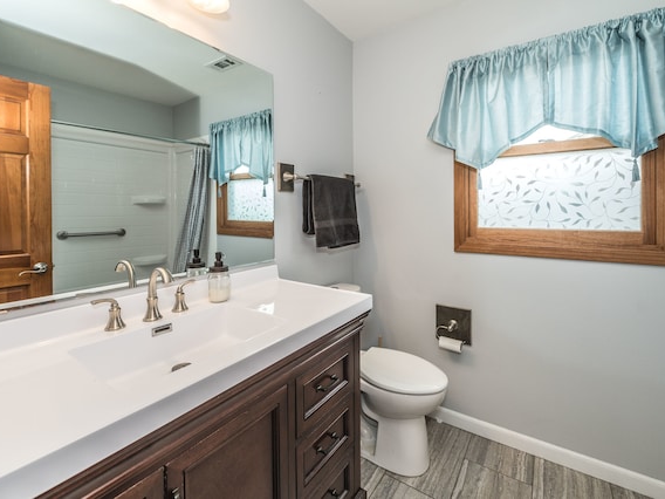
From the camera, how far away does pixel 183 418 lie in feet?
2.16

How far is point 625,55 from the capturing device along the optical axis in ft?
4.46

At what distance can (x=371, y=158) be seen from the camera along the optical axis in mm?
2110

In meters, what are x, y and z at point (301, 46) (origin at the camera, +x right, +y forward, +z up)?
(-0.16, 1.76, 1.07)

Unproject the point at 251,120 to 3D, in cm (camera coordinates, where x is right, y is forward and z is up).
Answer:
(-36, 151, 58)

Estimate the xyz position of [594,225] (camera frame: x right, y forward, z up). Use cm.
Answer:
(120, 150, 11)

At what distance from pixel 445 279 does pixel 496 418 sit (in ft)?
2.59

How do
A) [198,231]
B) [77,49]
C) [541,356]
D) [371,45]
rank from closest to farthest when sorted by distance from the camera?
1. [77,49]
2. [198,231]
3. [541,356]
4. [371,45]

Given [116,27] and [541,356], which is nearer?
[116,27]

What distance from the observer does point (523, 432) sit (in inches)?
67.4

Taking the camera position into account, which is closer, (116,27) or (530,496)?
(116,27)

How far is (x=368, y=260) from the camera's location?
7.17 feet

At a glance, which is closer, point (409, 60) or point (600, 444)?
point (600, 444)

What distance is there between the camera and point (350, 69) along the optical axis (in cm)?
215

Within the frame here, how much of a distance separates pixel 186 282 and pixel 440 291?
1356 millimetres

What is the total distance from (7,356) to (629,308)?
7.18 feet

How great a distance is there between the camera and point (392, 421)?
161cm

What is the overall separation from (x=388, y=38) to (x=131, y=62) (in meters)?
1.48

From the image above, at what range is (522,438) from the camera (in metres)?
1.70

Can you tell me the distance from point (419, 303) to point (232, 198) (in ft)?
4.02

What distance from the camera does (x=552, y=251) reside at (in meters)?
1.58

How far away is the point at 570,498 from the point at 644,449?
392mm

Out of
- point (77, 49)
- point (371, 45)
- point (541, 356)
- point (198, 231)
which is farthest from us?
point (371, 45)
